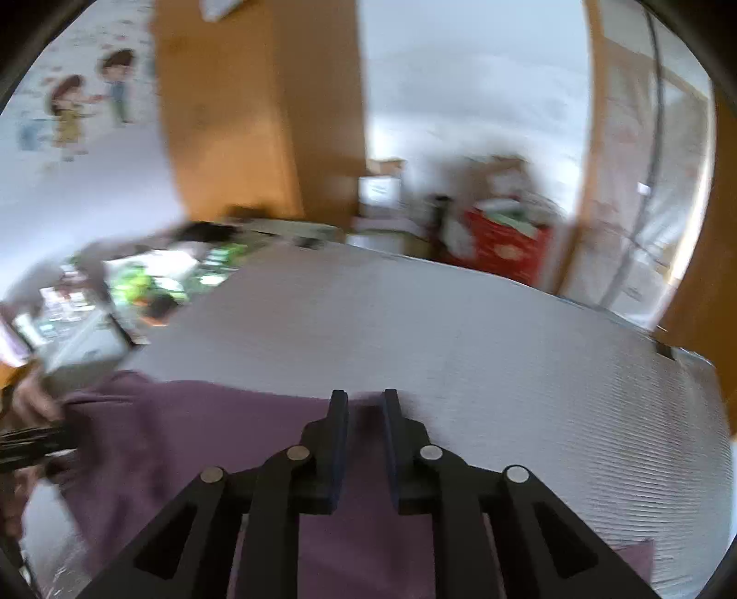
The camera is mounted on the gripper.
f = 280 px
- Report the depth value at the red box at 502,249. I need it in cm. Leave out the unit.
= 89.2
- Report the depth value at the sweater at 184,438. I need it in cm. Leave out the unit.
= 17.9
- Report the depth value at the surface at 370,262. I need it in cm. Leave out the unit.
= 39.2
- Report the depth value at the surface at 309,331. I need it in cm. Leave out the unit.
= 29.8
